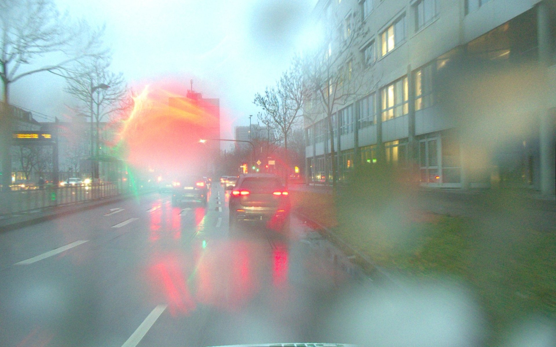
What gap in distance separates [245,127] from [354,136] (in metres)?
24.9

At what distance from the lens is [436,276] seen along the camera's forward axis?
636 cm

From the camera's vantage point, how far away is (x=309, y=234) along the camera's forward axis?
13.2 meters

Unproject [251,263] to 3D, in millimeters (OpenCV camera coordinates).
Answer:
(-867, 2474, 13033)

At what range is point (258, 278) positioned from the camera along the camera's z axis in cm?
1307

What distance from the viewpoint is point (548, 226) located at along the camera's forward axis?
8814 mm

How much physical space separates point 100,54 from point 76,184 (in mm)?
54542

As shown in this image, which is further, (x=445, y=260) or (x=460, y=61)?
(x=460, y=61)

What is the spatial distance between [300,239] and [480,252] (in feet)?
20.9

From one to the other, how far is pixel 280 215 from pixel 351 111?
26.8m

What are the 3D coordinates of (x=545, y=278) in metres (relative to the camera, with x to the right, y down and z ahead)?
(3.15, 1.24, 5.60)

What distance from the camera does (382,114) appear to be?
31.8 m

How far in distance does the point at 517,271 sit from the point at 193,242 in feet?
23.3

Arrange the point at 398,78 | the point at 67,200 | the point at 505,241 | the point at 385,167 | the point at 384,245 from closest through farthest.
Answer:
the point at 505,241, the point at 384,245, the point at 67,200, the point at 398,78, the point at 385,167

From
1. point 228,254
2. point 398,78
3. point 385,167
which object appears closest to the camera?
point 228,254

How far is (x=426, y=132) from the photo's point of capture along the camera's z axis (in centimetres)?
2505

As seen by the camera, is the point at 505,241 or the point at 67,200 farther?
the point at 67,200

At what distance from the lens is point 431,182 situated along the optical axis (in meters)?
25.5

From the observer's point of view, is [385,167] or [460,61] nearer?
[460,61]

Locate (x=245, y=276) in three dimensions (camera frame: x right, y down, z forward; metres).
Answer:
(-1.04, 2.81, 13.06)

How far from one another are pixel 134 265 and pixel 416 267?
485 cm

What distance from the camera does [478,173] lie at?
75.3ft

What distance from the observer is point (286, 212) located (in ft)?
43.8
